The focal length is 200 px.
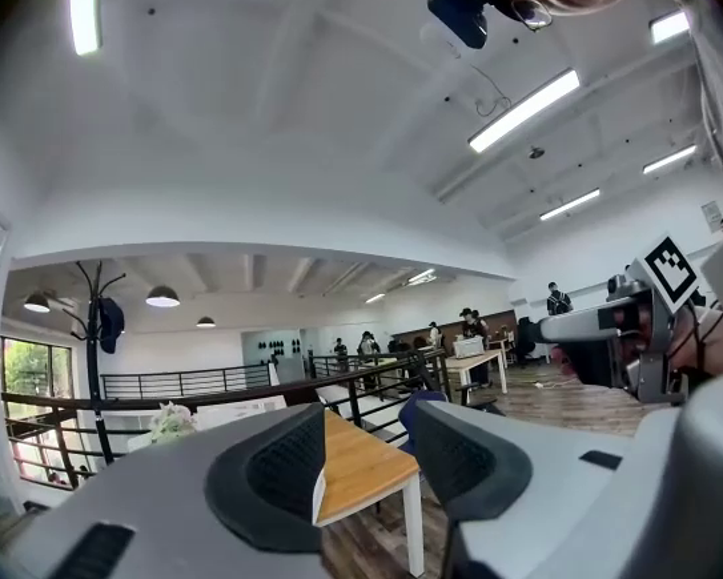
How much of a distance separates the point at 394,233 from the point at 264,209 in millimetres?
1417

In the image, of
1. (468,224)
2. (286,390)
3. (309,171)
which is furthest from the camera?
(468,224)

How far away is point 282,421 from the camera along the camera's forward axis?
67 mm

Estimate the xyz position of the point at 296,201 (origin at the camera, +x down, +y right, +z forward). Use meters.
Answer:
(-0.853, -0.630, 1.840)

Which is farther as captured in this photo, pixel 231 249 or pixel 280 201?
pixel 280 201

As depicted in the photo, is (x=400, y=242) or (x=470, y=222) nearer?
(x=400, y=242)

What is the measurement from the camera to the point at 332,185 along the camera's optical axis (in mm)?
2111

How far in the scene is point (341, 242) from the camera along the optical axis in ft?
6.312

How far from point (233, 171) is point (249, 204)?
458mm

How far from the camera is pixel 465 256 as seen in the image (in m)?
2.984

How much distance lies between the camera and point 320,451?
0.260ft

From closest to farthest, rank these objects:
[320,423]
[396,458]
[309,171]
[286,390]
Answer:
[320,423] → [396,458] → [286,390] → [309,171]

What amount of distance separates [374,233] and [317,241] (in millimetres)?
677

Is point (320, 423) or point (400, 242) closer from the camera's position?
point (320, 423)

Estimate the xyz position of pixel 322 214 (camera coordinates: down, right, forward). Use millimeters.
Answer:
(-738, -382, 1930)

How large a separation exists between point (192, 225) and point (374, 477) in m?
1.982

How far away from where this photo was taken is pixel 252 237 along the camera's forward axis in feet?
5.023

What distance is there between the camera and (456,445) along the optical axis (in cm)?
5.5

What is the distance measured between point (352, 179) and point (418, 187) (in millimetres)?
1203

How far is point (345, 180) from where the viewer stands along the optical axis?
222.8cm

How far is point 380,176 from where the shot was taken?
2538 mm

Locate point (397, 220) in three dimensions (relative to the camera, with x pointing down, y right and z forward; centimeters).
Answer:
(-86.7, 43.9, 242.5)

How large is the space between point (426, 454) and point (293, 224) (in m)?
1.916
